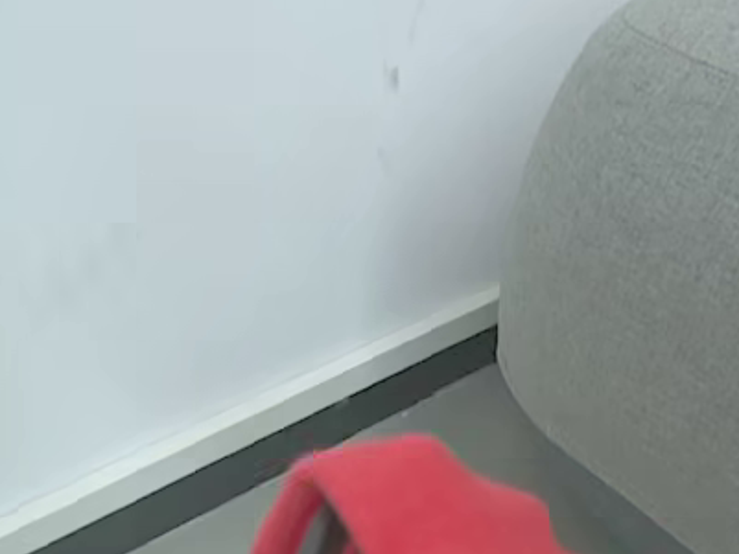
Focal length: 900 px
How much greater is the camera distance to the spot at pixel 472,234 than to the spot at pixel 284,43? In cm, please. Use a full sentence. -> The spot at pixel 472,234 is more remote from the camera than the spot at pixel 284,43 by 14.8 cm.
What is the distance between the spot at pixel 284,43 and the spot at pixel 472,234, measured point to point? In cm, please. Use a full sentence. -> The distance of the spot at pixel 284,43 from the spot at pixel 472,234 is about 20.8 cm.
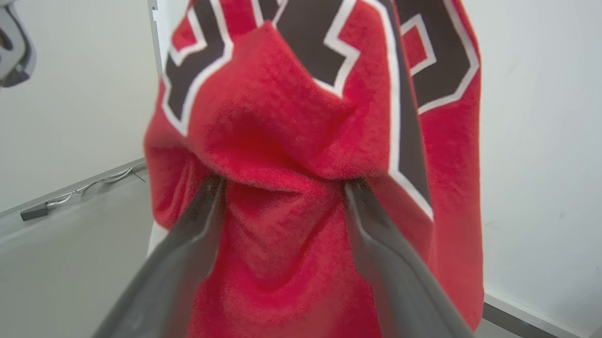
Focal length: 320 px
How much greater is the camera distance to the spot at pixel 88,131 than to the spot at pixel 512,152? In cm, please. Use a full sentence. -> The spot at pixel 88,131 is more remote from the camera than the spot at pixel 512,152 by 30.5 cm.
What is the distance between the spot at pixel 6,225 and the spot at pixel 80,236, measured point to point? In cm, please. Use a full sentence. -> The distance of the spot at pixel 6,225 from the spot at pixel 80,236 is about 17.8 cm.
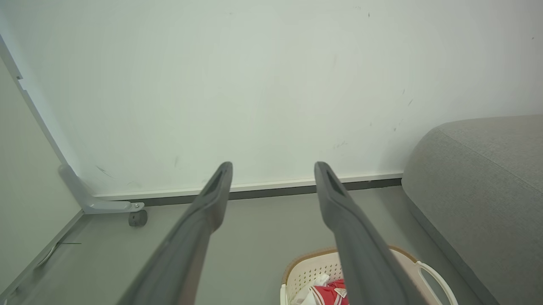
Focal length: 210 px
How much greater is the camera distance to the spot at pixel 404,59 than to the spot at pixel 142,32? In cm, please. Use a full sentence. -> The spot at pixel 404,59 is more remote from the camera than the spot at pixel 142,32 by 8.2 cm.
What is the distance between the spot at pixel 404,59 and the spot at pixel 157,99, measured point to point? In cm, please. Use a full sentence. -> The distance of the spot at pixel 404,59 from the spot at pixel 157,99 is about 72.9 cm.
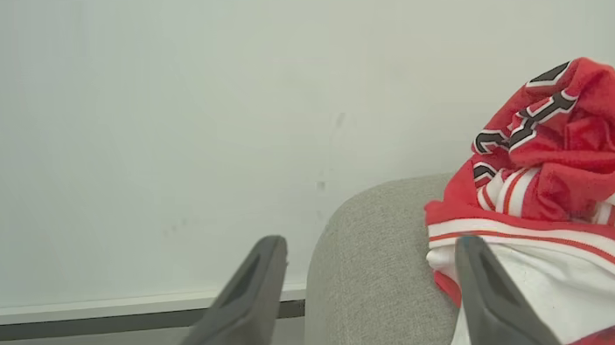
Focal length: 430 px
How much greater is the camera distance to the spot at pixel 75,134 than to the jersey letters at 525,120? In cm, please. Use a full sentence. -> The spot at pixel 75,134 is more remote from the camera than the jersey letters at 525,120 by 32.5 cm.
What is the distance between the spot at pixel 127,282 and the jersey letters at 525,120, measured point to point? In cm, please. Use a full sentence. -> The distance of the spot at pixel 127,282 from the jersey letters at 525,120 is about 61.7 cm.
